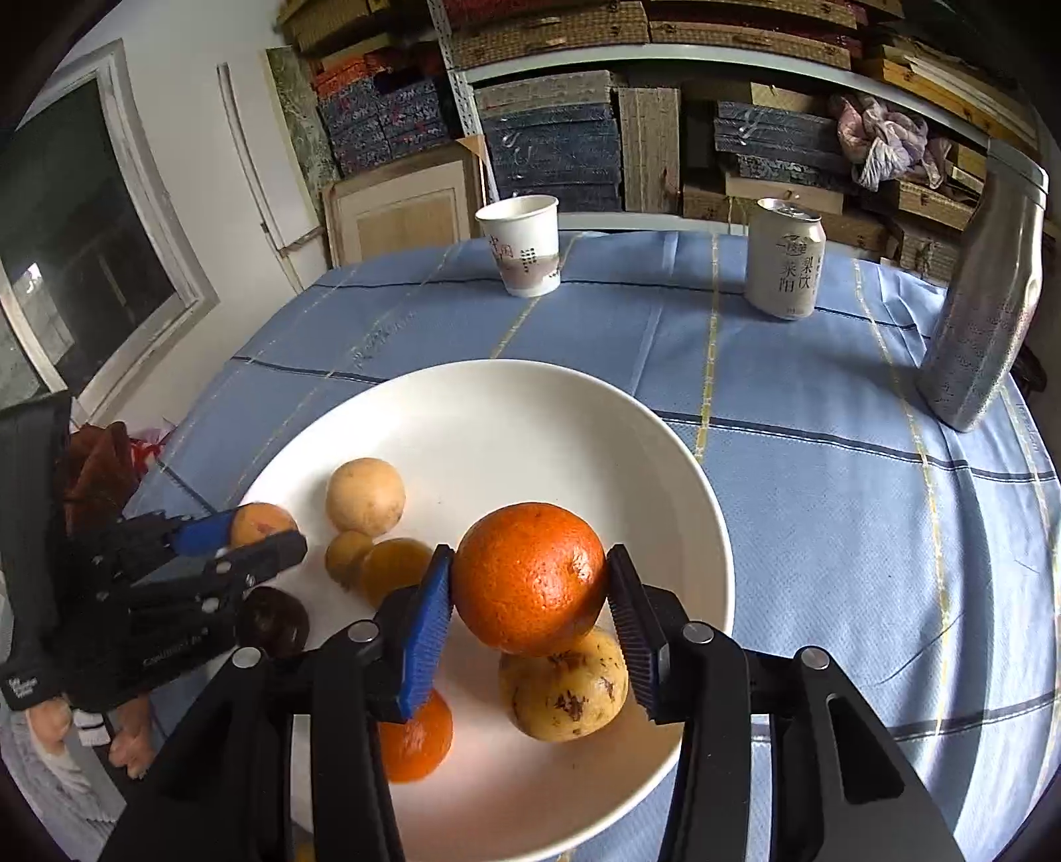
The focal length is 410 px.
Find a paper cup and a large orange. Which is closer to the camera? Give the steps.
Paper cup: at (521, 229), depth ~ 30.1 cm
Large orange: at (528, 579), depth ~ 10.0 cm
Comparison: 10.0 < 30.1
Closer to the camera: large orange
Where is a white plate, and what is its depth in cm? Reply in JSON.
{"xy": [477, 438], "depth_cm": 23.3}
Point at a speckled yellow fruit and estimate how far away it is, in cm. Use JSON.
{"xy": [392, 563], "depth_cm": 15.2}
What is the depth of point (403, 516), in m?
0.211
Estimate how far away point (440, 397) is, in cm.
24.1
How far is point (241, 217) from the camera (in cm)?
91.1
